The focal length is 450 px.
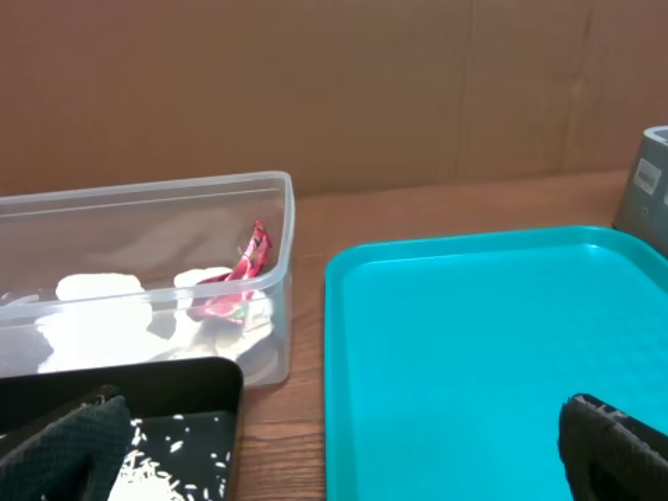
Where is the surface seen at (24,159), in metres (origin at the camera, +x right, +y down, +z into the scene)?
(-0.406, -0.120, 0.601)

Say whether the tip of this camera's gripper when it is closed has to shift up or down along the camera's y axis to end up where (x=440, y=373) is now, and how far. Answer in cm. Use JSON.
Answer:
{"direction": "down", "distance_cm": 5.1}

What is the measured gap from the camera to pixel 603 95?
1.821 ft

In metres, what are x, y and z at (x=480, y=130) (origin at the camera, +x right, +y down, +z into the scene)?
(0.190, -0.155, 0.578)

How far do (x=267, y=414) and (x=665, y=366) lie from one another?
10.52 inches

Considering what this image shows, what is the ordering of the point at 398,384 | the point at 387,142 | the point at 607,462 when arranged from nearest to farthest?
the point at 607,462, the point at 398,384, the point at 387,142

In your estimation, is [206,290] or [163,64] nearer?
[206,290]

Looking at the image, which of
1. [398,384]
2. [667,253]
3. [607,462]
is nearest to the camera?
[607,462]

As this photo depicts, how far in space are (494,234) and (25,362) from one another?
1.283 ft

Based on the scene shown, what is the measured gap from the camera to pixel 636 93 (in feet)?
1.819

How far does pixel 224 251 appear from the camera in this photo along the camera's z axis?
0.445m

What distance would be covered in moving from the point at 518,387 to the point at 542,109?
40.9 cm

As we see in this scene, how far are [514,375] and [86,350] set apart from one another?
274mm

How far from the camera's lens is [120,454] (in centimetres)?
9.4

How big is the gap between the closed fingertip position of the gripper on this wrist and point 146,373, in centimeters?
22.3

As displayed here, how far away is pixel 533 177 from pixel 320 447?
1.589 ft

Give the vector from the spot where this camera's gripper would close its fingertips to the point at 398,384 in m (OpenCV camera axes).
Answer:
(0.042, 0.056, 0.208)

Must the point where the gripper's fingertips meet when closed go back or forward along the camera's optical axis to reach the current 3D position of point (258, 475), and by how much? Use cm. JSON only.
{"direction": "forward", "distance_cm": 16.4}

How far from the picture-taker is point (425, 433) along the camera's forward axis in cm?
26.8

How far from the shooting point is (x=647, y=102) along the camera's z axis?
22.09 inches

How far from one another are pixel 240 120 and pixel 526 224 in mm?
366

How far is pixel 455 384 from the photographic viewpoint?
298mm

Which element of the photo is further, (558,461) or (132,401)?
(132,401)

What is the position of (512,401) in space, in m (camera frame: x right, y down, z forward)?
(0.114, 0.096, 0.282)

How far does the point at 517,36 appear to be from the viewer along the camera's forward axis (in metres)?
0.519

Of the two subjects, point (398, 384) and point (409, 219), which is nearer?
point (398, 384)

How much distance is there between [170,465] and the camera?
0.265 meters
